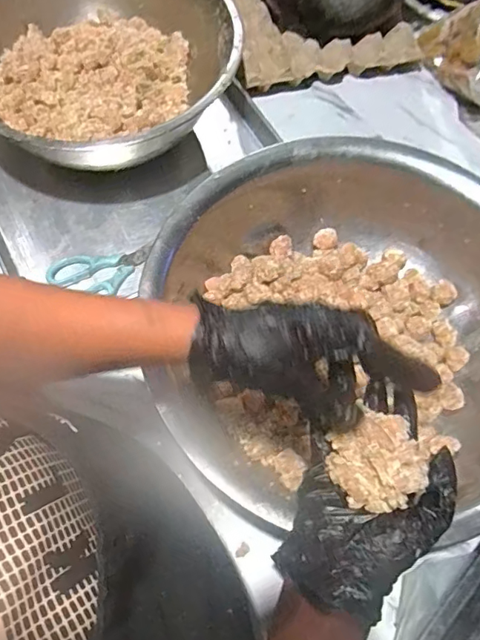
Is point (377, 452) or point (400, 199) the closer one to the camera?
point (377, 452)

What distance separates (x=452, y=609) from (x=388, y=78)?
2.313ft

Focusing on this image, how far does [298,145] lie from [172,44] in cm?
30.8

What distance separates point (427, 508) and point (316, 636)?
4.39 inches

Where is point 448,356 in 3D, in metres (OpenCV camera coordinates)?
(0.228, 0.042, 0.585)

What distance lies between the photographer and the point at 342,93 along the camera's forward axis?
79.6 cm

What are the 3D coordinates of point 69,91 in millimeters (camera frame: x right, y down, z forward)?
(-225, -298, 670)

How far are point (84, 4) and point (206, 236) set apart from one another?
43.4 cm

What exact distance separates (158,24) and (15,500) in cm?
74.3

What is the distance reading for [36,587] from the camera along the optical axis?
0.538 feet

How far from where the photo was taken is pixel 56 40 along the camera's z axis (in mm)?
678

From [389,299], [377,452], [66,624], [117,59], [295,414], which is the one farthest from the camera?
[117,59]

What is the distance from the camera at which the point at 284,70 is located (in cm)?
75.3

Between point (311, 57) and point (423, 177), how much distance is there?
1.015 ft

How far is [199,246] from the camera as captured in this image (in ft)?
1.825

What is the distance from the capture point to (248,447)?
52.1 cm

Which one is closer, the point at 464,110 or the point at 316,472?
the point at 316,472

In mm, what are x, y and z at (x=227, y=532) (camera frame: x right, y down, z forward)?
(-13, 215, 503)

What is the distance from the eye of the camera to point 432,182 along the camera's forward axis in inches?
22.73

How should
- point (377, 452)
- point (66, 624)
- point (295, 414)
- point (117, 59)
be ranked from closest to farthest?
point (66, 624) < point (377, 452) < point (295, 414) < point (117, 59)

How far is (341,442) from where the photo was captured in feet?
1.267

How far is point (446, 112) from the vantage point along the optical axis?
78.4 centimetres

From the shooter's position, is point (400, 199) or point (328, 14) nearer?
point (400, 199)
